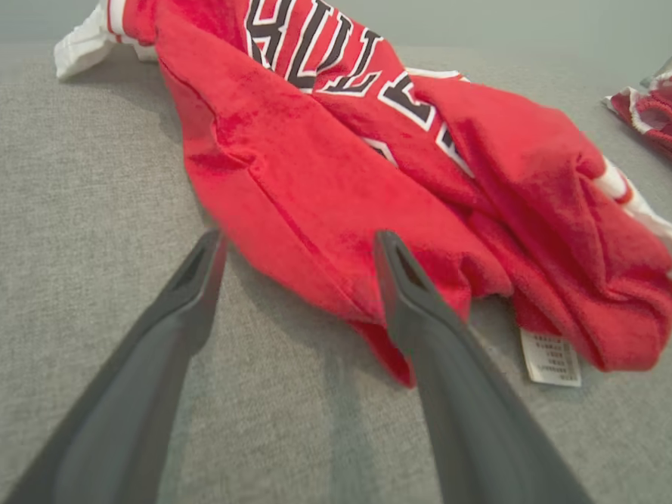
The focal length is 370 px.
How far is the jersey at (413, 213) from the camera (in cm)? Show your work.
True size ~ 20.3 cm
Endpoints: (171, 92), (666, 340)
Size in pixels = sqrt((666 - 171)**2 + (340 - 92)**2) = 554 px
Depth = focal length * true size / size in pixels = 370 * 20.3 / 554 = 13.6 cm
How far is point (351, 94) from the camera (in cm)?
16.4
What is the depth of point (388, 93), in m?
0.16
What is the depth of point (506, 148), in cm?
12.6
